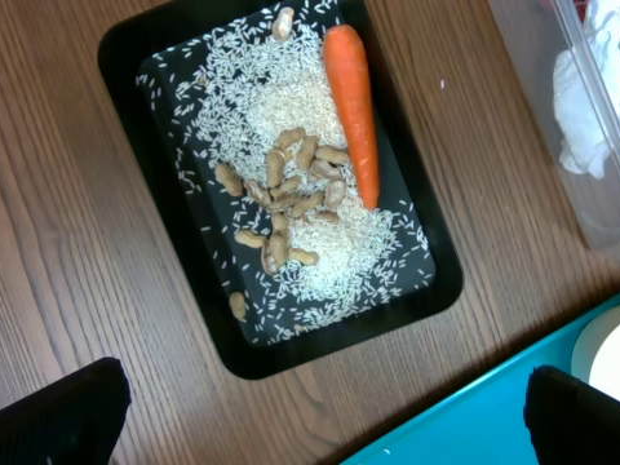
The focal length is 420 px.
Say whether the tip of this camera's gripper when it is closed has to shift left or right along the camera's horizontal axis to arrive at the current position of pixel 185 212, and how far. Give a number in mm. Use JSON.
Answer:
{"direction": "left", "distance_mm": 100}

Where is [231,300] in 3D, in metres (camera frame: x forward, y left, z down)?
(0.338, 0.062, 0.054)

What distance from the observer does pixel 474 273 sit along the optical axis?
33.3 centimetres

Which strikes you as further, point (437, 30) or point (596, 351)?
point (437, 30)

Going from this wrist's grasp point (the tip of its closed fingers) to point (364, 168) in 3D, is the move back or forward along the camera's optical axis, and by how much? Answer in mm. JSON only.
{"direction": "forward", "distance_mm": 216}

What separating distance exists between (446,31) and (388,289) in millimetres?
206

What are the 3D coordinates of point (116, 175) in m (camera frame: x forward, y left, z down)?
(0.340, 0.153, -0.046)

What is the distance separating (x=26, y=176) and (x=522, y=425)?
0.45m

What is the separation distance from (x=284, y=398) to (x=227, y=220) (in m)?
0.15

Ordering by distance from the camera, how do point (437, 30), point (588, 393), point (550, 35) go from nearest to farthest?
point (588, 393), point (550, 35), point (437, 30)

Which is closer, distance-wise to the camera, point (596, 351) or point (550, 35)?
point (550, 35)

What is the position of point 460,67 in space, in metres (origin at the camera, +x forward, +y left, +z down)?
(0.320, -0.117, -0.128)

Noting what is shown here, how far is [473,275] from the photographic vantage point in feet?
1.09

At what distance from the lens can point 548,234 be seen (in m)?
0.33

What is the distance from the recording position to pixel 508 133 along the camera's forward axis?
1.059 feet

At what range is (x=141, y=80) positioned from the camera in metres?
0.33

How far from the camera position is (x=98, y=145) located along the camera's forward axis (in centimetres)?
33.8

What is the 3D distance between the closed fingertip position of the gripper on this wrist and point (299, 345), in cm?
24.8

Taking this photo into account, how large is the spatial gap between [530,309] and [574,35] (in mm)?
206

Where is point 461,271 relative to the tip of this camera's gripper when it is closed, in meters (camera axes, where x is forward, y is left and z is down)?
(0.206, -0.108, -0.005)

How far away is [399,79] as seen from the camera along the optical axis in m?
0.32

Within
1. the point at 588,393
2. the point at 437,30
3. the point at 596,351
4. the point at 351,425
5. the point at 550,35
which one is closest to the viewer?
the point at 588,393

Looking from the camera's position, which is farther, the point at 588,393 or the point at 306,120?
the point at 306,120

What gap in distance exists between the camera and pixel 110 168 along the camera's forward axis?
1.114 feet

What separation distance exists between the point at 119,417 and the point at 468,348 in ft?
0.99

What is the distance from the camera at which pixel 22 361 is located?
0.36 metres

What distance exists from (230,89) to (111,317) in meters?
0.21
